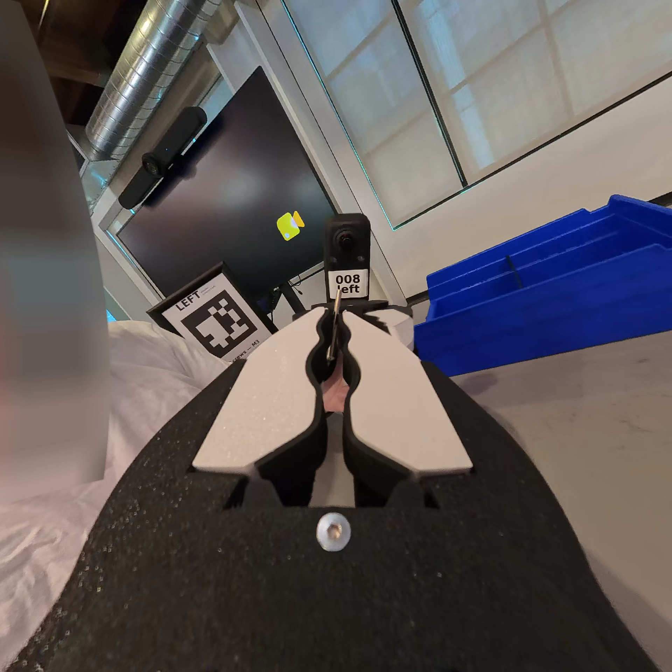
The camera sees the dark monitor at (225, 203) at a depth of 1.760 m.
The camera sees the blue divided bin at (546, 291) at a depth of 0.303 m.
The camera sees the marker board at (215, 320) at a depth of 0.823 m.
